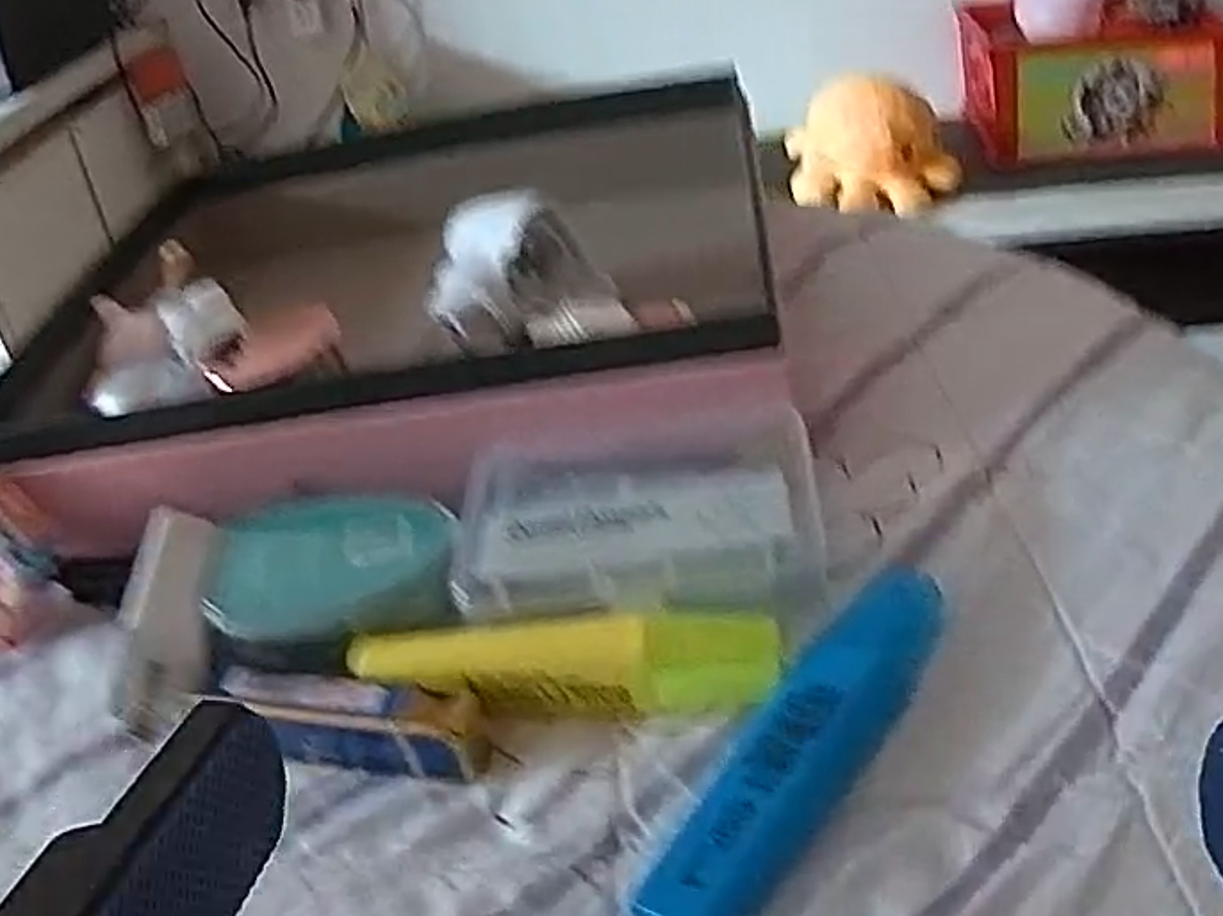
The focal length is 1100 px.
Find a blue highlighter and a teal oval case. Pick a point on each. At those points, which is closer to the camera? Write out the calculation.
Blue highlighter: pixel (792, 760), depth ≈ 21.6 cm
Teal oval case: pixel (328, 562), depth ≈ 26.9 cm
Compare the depths: 21.6 < 26.9
Closer to the camera: blue highlighter
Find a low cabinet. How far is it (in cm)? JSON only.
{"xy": [1182, 237], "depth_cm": 114.4}
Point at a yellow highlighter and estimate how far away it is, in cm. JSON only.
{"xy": [574, 663], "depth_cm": 24.2}
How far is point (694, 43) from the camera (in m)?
1.404
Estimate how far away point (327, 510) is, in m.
0.288
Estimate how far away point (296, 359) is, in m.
0.309
